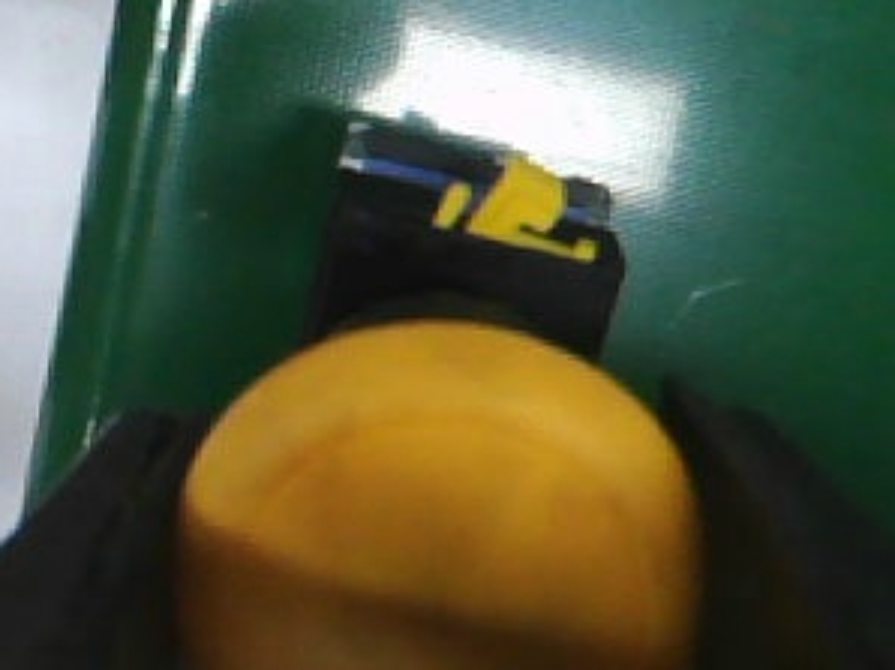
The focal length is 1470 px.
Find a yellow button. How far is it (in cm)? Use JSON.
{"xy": [439, 530], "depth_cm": 10.5}
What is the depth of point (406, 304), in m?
0.139
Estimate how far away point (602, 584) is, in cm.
10.7
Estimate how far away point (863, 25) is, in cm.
19.5
